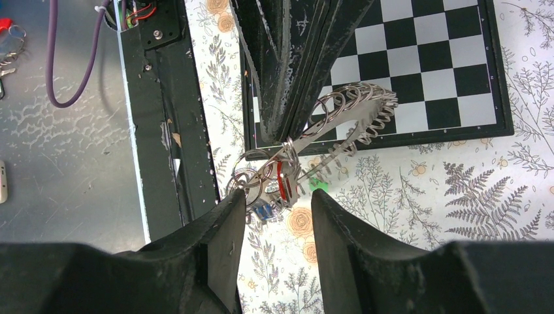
[request] How distant is the chessboard @ <422, 49> from the gripper fingertips? [millimetres] Just the number.
[reply] 300
